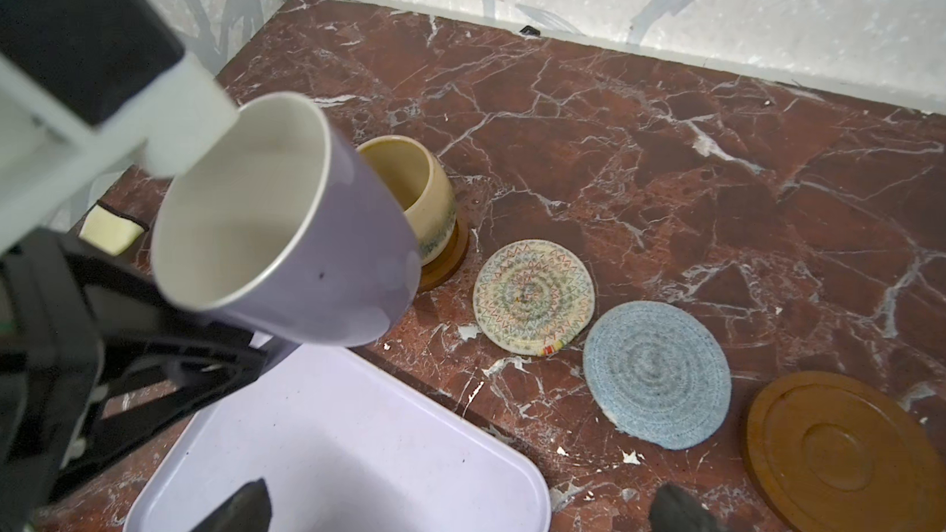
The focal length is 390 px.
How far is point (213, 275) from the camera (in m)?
0.167
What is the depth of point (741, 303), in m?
0.319
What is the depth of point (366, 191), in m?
0.153
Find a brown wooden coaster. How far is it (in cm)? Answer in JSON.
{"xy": [843, 462], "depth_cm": 25.8}
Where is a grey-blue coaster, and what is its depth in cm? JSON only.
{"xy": [653, 357], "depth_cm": 30.8}
